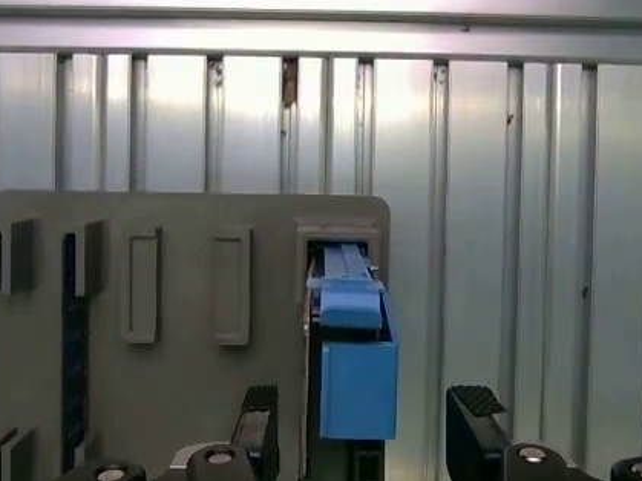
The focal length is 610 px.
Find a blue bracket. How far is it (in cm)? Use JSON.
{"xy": [357, 377], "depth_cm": 16.4}
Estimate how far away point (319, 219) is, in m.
0.309
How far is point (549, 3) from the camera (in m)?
0.322
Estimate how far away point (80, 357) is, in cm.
30.5
